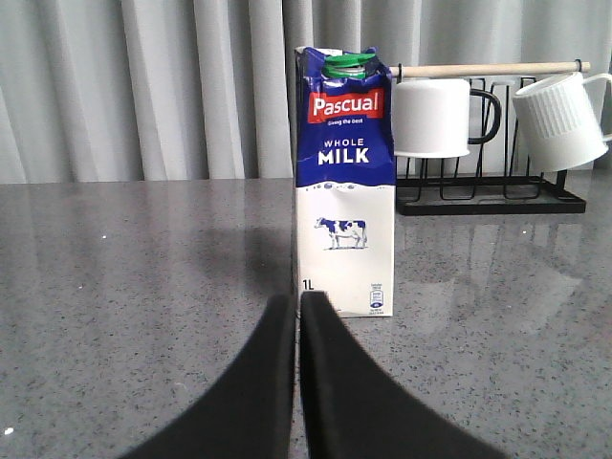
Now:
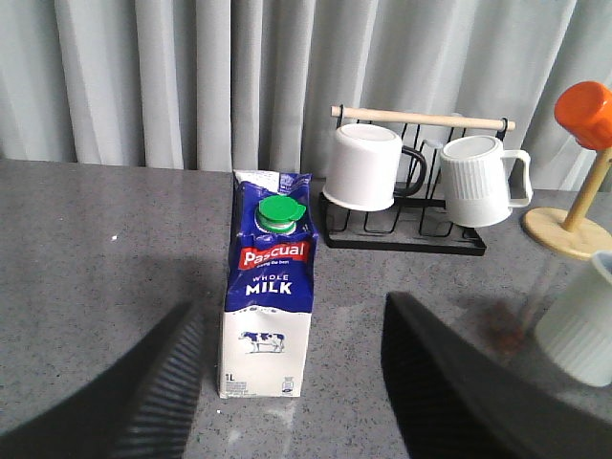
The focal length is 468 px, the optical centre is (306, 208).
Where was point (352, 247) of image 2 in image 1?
[429, 213]
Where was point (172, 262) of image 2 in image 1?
[238, 232]
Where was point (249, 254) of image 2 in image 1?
[318, 101]
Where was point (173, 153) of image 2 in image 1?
[235, 164]
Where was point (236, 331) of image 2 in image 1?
[311, 216]
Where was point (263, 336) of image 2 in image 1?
[342, 225]
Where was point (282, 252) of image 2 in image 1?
[354, 107]
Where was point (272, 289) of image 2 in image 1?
[346, 158]
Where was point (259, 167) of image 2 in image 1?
hidden
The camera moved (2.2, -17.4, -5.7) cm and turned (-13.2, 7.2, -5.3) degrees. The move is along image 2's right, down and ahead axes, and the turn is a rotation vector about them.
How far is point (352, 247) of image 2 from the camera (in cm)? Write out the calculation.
Match in image 1: (429, 213)
Lens distortion: small
With the camera's turn undone = (429, 213) rotated by (13.2, -7.2, 5.3) degrees = (374, 114)
Shift in y = 114 - 247 = -133 px
Pixels from centre = 114 - 208 = -94 px
Depth = (focal length × move down - pixels from centre × move ahead) / shift = (468 × (-17.4) - (-94) × (-5.7)) / (-133) = (-8143.2 - 535.8) / (-133) = -8679 / (-133) = 65.3 cm
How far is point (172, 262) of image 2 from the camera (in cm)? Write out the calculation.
Match in image 1: (238, 232)
Lens distortion: small
With the camera's turn undone = (238, 232) rotated by (13.2, -7.2, 5.3) degrees = (178, 113)
Shift in y = 113 - 262 = -149 px
Pixels from centre = 113 - 208 = -95 px
Depth = (focal length × move down - pixels from centre × move ahead) / shift = (468 × (-17.4) - (-95) × (-5.7)) / (-149) = (-8143.2 - 541.5) / (-149) = -8684.7 / (-149) = 58.3 cm
